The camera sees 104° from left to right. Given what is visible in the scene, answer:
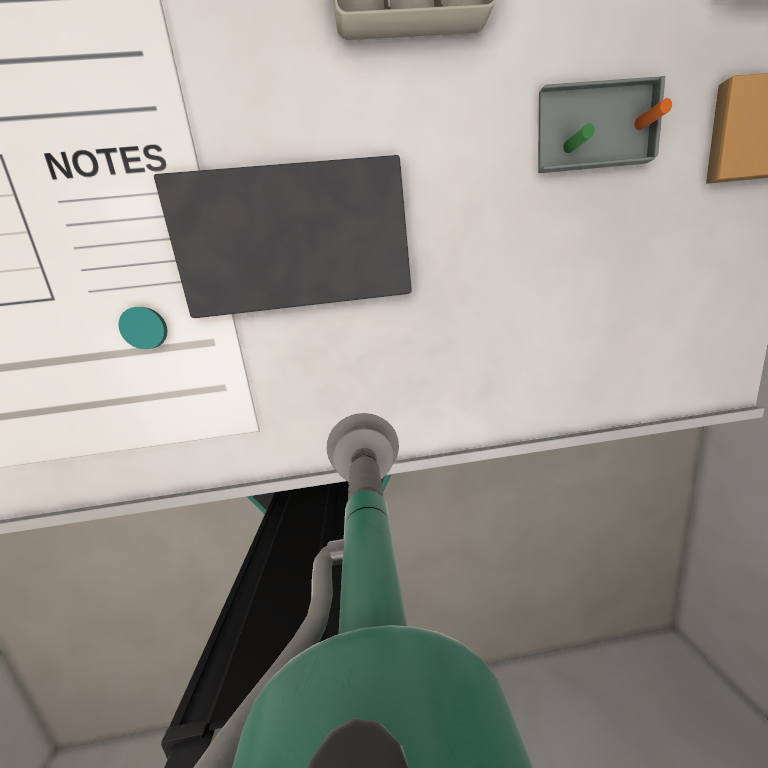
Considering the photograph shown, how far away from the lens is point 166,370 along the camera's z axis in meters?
0.42

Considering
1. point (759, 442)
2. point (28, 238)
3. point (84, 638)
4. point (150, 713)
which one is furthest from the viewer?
point (150, 713)

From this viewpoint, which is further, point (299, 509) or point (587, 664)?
point (587, 664)

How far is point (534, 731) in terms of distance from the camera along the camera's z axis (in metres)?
1.41

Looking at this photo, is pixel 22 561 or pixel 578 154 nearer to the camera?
pixel 578 154

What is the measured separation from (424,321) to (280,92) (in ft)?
1.08

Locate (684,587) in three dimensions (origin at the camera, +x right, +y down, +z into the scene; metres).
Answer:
(1.674, 1.134, 1.664)

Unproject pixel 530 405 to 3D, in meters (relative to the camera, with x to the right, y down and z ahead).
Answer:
(0.240, 0.035, 0.489)

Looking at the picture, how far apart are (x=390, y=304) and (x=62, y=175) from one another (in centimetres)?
42.4

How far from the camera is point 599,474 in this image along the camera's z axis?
1469 mm

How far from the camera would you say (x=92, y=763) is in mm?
1475

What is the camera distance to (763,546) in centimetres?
129.1

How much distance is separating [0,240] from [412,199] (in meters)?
0.52

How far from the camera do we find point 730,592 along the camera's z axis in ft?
4.73

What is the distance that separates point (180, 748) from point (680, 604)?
2.47 m

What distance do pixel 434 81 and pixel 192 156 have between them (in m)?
0.31

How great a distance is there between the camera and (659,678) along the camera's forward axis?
1.54m

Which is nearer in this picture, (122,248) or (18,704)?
(122,248)

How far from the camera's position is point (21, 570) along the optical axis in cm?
130.2

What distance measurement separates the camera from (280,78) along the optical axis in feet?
1.18

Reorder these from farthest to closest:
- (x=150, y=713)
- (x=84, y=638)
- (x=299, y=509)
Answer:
(x=150, y=713)
(x=84, y=638)
(x=299, y=509)

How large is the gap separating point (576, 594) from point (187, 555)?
78.88 inches

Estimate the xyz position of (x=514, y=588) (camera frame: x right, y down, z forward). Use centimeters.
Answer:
(69.3, 108.5, 158.5)
